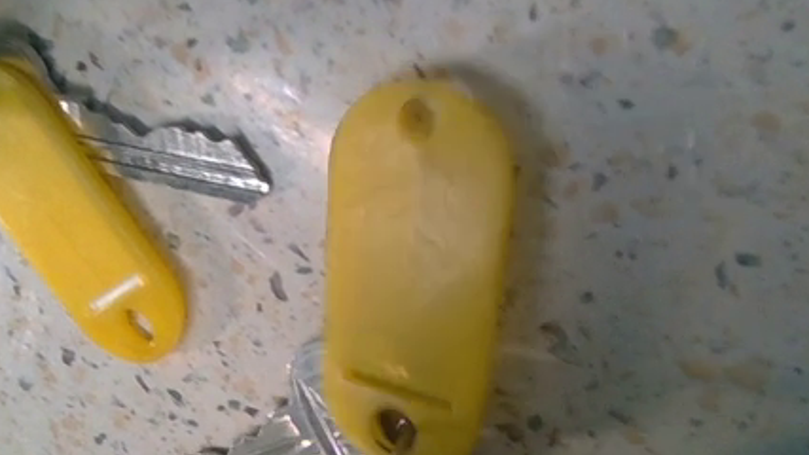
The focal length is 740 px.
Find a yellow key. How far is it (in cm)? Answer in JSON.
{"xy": [421, 154], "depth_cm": 7.9}
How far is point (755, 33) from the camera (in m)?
0.067
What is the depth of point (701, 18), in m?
0.068
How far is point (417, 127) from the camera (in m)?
0.078
